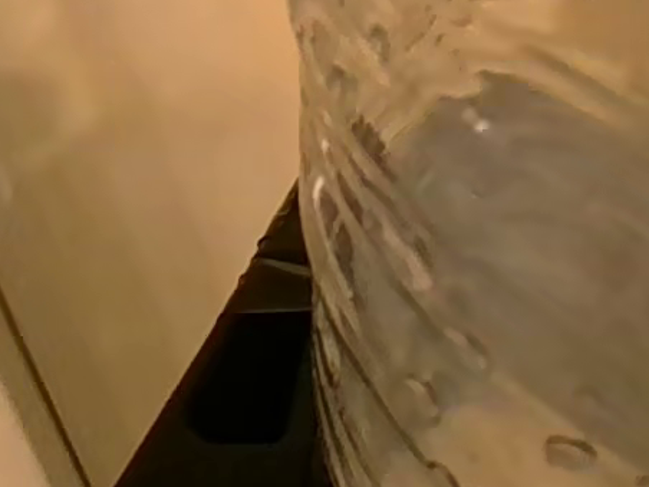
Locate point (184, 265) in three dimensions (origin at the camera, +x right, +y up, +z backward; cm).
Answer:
(-4.0, -0.6, -28.5)

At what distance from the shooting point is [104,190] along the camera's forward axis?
0.276 m

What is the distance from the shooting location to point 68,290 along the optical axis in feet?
0.898

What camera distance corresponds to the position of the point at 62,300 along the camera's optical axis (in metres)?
0.273

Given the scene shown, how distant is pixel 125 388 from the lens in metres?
0.281

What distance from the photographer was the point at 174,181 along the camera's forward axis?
28.1cm

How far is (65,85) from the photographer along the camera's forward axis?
269 mm

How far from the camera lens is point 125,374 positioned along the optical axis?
0.281 meters

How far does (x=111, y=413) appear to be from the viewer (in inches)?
10.97

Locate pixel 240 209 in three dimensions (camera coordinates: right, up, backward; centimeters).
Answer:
(-2.4, 1.1, -28.8)

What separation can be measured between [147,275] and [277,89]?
6.6 cm

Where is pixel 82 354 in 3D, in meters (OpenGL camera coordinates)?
(-0.066, -0.031, -0.275)

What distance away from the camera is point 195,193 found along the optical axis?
283 millimetres
